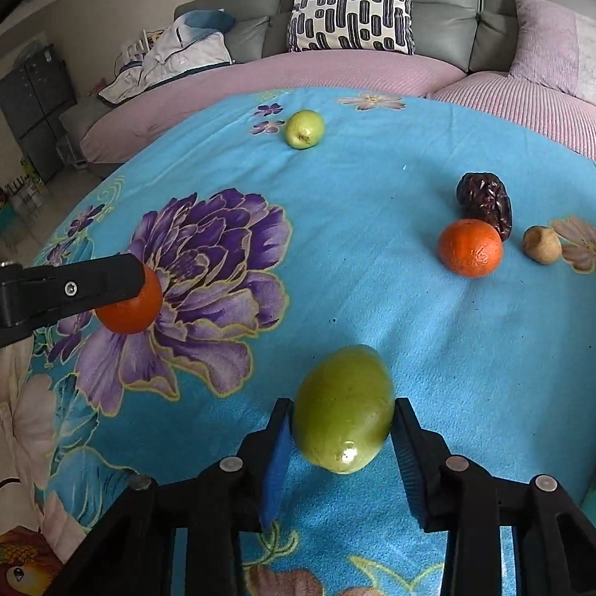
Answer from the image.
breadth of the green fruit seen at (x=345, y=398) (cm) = 3.6
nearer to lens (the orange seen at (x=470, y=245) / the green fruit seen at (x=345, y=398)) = green fruit
